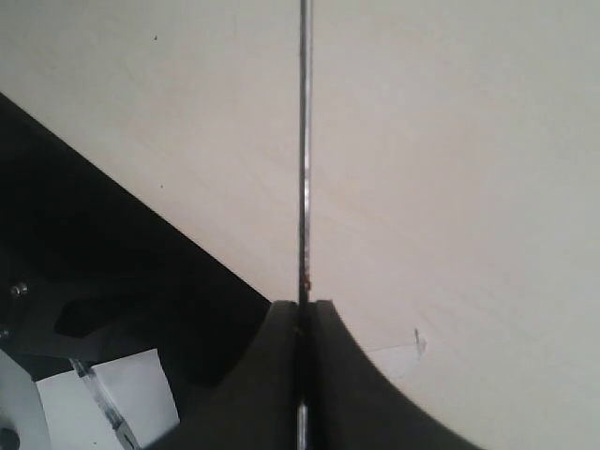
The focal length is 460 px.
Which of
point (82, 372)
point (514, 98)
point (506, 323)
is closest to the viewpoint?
point (514, 98)

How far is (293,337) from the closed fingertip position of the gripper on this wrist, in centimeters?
2.5

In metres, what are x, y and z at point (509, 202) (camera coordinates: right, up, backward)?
(0.099, 0.002, -0.219)

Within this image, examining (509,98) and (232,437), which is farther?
(509,98)

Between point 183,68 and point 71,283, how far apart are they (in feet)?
0.537

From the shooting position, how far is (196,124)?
260 mm

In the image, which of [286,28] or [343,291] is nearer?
[286,28]

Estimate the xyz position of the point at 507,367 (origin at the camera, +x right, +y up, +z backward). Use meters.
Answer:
(0.106, -0.082, -0.237)

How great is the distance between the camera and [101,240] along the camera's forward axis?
30.2cm

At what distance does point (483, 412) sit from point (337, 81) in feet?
0.621

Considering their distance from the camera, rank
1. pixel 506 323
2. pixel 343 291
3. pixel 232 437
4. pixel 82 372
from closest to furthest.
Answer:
pixel 232 437
pixel 506 323
pixel 343 291
pixel 82 372

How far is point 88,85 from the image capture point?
0.908 ft

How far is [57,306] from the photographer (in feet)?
1.027

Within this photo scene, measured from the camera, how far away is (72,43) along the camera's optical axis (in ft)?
0.898

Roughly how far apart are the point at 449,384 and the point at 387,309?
0.168 feet

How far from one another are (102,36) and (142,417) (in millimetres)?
326

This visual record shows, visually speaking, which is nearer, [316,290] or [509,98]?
[509,98]

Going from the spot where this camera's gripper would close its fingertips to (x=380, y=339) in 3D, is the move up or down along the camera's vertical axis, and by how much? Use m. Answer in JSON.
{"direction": "down", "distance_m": 0.039}

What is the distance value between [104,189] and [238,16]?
0.136 m

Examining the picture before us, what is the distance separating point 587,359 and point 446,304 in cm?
6.8

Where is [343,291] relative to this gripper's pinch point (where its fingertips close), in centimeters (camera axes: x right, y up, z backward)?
(2.3, -1.3, -13.6)

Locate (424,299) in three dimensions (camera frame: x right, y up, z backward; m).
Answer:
(0.066, -0.048, -0.243)

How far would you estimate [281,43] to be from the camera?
235 millimetres

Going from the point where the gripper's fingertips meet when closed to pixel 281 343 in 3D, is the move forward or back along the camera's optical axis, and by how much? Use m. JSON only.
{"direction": "back", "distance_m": 0.028}

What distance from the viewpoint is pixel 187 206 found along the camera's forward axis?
274mm

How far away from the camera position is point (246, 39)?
240 mm

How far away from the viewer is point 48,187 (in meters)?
0.304
